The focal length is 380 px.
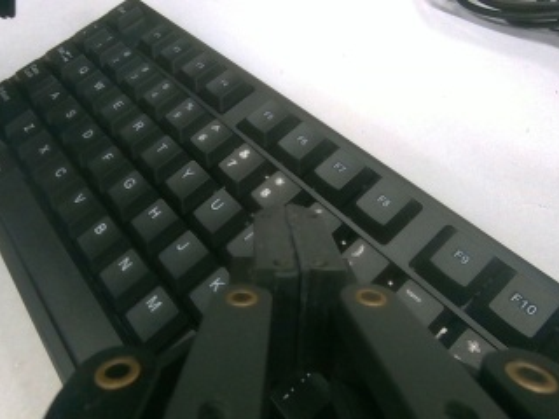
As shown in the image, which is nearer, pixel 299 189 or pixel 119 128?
pixel 299 189

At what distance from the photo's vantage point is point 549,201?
0.147 meters

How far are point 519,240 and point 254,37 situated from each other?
0.537 ft

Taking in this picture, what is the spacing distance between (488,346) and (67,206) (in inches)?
5.79

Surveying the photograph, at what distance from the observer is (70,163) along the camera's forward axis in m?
0.154

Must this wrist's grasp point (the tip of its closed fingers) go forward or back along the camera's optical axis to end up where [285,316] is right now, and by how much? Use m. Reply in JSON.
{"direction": "back", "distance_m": 0.037}

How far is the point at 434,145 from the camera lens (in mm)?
164

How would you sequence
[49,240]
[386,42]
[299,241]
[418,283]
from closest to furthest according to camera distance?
[299,241] < [418,283] < [49,240] < [386,42]

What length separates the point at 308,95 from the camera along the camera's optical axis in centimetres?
18.6

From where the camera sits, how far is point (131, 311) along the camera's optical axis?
4.62 inches

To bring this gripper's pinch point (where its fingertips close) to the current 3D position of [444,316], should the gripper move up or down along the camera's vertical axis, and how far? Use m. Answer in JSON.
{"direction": "down", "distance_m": 0.021}

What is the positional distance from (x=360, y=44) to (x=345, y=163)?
9.8 cm

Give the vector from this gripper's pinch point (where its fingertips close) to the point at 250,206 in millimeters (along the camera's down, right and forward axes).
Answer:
(-10, -11, 21)

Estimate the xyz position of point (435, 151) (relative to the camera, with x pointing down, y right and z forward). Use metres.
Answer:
(-0.024, 0.065, 0.163)

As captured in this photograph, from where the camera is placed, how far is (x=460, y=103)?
174 mm

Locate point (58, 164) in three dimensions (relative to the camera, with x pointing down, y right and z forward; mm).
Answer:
(-19, -94, 153)

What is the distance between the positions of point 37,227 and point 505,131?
0.634ft

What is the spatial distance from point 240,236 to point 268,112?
0.055 meters

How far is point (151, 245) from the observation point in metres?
0.129

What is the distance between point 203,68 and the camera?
0.169 m

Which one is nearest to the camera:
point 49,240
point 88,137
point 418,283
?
point 418,283

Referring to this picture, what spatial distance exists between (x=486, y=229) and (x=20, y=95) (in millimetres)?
219

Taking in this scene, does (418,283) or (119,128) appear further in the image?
(119,128)

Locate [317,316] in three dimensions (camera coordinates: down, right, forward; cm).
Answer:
(2.2, 0.7, 7.7)

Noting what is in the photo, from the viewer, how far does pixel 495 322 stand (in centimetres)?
10.6

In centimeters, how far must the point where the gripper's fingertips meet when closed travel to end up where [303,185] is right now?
3.0
